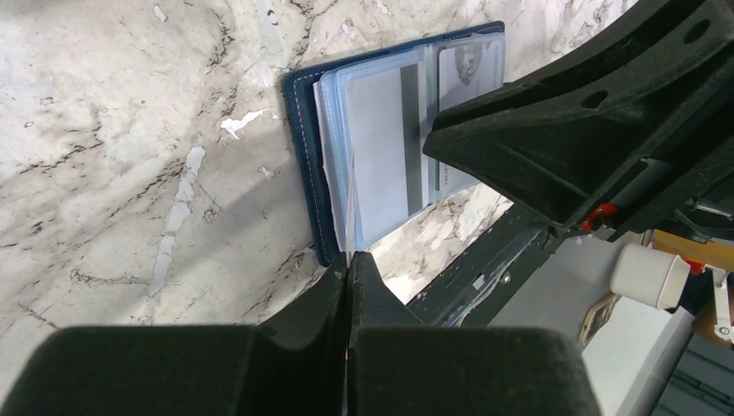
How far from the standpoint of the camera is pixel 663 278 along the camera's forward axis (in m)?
0.640

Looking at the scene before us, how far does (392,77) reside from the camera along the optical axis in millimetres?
183

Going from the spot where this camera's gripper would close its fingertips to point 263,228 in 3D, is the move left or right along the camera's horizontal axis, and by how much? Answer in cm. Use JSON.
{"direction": "left", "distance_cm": 4.3}

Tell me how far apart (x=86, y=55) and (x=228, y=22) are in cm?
4.7

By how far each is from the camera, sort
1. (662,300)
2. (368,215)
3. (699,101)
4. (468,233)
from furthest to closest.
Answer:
(662,300) > (468,233) > (368,215) > (699,101)

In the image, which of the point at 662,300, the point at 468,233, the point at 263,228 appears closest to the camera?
the point at 263,228

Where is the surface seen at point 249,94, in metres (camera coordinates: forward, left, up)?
(0.150, 0.049, 0.047)

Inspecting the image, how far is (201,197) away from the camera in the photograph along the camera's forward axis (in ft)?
0.497

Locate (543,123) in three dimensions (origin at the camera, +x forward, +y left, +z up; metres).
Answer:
(0.157, -0.073, 0.038)

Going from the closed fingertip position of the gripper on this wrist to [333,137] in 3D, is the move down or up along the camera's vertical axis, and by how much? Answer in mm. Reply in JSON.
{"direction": "up", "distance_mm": 53}

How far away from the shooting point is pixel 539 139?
167 mm

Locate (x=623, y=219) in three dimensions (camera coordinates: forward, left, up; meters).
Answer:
(0.164, -0.111, -0.003)

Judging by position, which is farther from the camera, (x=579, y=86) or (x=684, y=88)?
(x=579, y=86)

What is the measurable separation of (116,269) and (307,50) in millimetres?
115

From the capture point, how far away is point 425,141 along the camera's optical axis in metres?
0.213

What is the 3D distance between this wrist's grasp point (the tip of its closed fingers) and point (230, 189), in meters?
0.060

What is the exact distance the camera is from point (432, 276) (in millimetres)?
292

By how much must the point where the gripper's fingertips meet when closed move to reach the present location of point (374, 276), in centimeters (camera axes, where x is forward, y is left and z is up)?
(-3.6, -0.8, -0.1)

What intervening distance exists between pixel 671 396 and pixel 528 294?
219.9cm

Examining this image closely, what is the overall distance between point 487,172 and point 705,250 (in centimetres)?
88.8

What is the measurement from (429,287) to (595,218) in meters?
0.147

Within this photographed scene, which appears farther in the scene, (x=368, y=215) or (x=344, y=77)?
(x=368, y=215)

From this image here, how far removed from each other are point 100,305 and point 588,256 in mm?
603

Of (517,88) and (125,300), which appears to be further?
(517,88)

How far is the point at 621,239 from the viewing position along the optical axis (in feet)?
2.228

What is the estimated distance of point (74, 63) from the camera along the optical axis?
112 mm

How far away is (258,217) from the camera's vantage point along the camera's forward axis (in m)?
0.172
